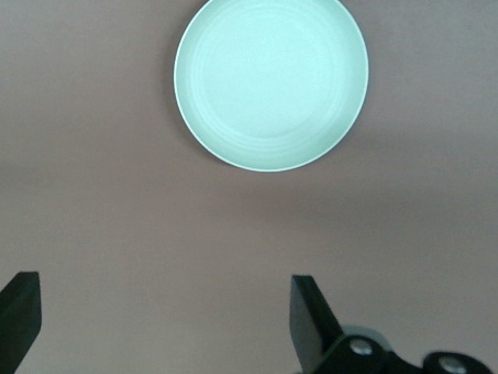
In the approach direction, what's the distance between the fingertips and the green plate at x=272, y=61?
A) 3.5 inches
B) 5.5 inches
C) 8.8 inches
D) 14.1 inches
D)
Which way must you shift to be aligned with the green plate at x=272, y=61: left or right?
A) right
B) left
A)
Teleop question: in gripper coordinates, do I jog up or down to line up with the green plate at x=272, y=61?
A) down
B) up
B)
